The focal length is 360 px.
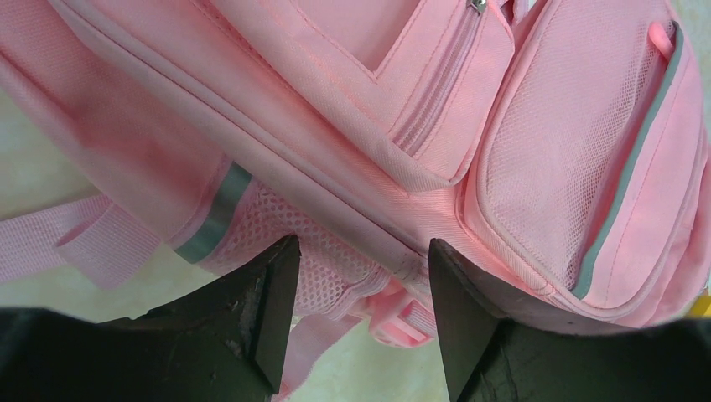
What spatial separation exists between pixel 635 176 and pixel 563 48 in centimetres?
8.3

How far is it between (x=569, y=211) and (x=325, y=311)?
0.130 metres

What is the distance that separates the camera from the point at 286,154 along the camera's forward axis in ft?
0.376

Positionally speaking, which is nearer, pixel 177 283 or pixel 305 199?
pixel 305 199

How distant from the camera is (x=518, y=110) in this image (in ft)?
0.535

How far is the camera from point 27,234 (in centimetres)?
15.7

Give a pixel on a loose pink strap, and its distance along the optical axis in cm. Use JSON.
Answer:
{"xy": [59, 239], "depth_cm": 16.2}

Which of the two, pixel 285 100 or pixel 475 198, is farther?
pixel 475 198

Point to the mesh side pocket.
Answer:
(336, 260)

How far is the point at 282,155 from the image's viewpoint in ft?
0.376

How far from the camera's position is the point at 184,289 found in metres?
0.190

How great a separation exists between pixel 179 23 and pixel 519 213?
149 mm

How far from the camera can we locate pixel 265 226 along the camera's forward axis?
134mm

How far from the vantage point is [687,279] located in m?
0.241

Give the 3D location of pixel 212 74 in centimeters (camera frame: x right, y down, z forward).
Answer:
(-4.3, -3.7, 10.5)

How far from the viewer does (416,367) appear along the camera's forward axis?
271 mm

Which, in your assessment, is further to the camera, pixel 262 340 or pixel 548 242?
pixel 548 242

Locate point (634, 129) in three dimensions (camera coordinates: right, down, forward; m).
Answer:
(0.153, -0.040, 0.201)

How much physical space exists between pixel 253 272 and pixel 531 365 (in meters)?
0.073
